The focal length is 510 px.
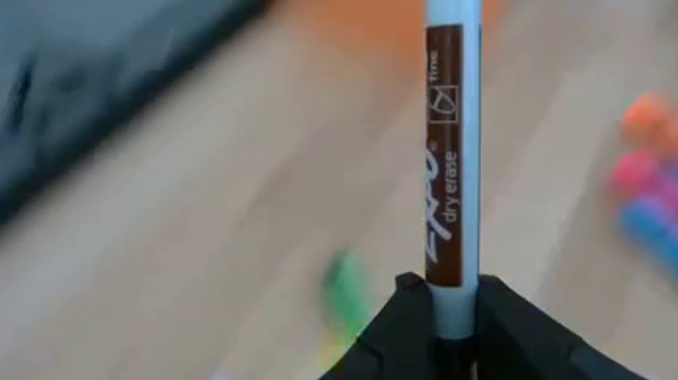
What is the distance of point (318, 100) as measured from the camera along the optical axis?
0.397m

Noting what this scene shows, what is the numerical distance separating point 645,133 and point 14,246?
43.0cm

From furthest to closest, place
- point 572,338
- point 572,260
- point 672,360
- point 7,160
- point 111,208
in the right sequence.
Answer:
point 7,160 > point 111,208 > point 572,260 > point 672,360 > point 572,338

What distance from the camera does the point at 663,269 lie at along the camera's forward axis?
11.37 inches

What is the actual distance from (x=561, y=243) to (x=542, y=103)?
0.415 ft

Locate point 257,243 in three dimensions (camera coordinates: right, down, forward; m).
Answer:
(-0.049, 0.033, 0.323)

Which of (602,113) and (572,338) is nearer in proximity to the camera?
(572,338)

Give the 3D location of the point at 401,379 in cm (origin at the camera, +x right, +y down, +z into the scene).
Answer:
(0.8, 2.4, 6.3)

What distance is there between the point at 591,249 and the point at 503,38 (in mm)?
213

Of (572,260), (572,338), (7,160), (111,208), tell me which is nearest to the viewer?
(572,338)

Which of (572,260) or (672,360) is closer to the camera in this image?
(672,360)

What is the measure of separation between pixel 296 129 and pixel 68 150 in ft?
0.489

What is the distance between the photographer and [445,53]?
83 millimetres

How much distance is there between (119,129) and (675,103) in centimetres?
41.6

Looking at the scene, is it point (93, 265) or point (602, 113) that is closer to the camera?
point (93, 265)

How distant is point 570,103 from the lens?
37.8 centimetres

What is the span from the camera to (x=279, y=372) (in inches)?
10.74

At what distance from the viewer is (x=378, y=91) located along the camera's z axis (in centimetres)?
39.9

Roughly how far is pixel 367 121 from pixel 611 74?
208 millimetres

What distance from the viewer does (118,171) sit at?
0.365 meters

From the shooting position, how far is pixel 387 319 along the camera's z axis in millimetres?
82

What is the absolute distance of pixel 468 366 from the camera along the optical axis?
0.090 metres

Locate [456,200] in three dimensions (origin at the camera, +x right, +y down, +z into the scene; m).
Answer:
(0.021, 0.002, 0.087)
